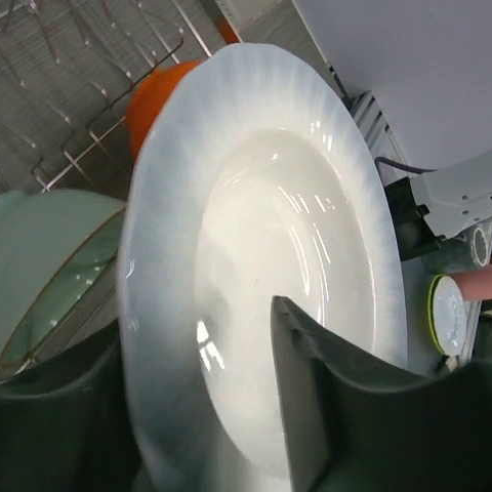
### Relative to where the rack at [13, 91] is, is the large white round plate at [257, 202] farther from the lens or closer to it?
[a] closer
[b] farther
a

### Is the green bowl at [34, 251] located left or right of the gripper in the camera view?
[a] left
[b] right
a

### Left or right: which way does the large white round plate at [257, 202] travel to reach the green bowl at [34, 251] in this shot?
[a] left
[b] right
a

